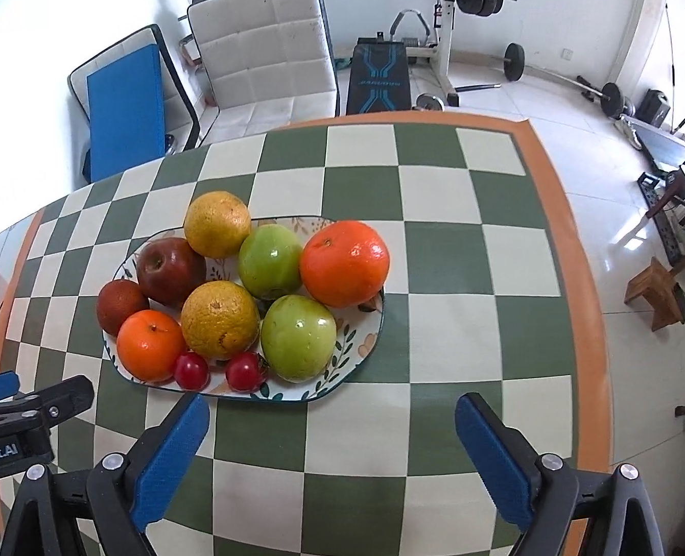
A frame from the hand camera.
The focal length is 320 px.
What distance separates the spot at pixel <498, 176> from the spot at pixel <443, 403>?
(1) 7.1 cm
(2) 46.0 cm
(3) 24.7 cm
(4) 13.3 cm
(3)
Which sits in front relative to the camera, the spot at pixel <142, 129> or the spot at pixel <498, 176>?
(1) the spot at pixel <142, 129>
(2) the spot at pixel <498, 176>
(2)
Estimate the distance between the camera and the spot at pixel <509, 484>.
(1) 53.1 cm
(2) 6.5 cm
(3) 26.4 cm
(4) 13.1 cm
(2)
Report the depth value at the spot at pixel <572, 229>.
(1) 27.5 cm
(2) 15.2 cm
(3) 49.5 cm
(1)
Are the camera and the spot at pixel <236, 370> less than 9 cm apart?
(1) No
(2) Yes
(1)
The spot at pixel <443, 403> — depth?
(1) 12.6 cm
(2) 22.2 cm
(2)
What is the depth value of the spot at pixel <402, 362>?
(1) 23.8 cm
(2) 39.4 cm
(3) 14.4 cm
(1)
